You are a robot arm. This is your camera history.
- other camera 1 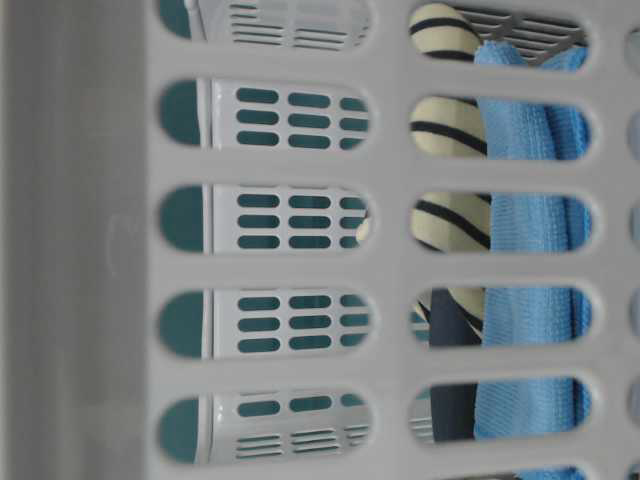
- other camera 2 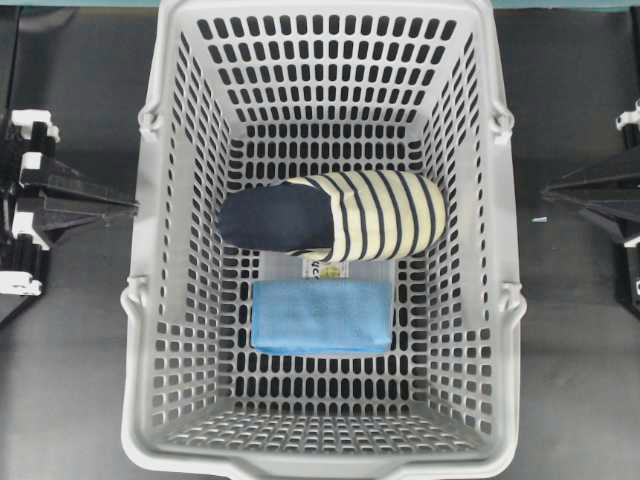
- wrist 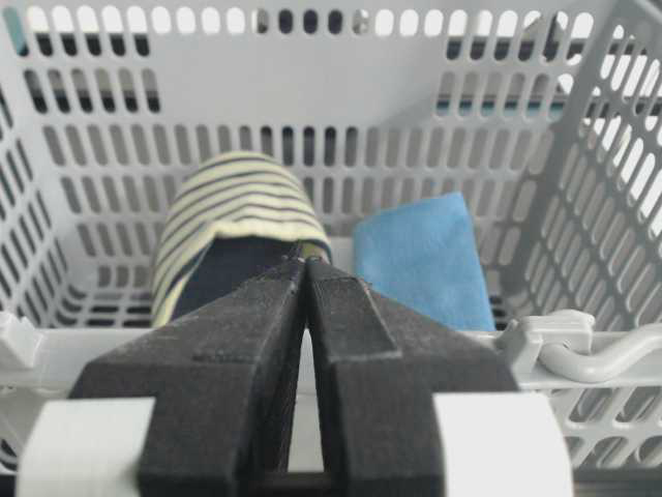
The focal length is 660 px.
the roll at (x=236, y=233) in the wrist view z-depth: 16.4 in
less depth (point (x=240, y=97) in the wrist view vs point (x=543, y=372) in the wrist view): point (x=543, y=372) in the wrist view
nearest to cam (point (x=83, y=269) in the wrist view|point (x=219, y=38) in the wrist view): point (x=219, y=38) in the wrist view
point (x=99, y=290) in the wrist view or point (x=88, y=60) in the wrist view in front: point (x=88, y=60) in the wrist view
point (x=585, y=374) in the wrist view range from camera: 8.1 in
